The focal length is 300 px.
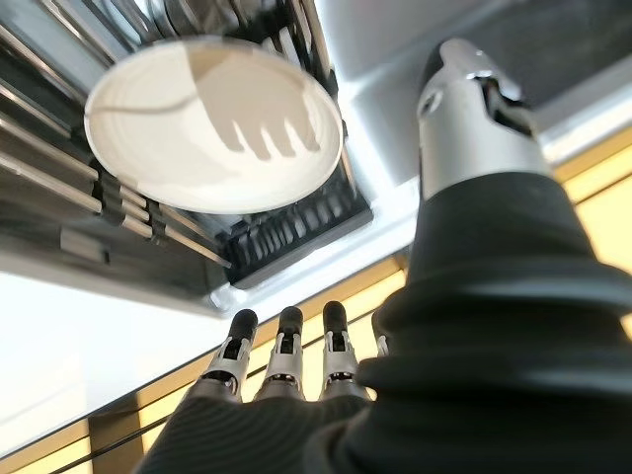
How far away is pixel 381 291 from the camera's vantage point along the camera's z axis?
19.54 inches

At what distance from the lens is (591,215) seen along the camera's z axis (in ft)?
1.555

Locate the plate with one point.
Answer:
[213, 123]

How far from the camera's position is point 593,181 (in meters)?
0.484

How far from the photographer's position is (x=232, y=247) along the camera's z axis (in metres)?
0.407
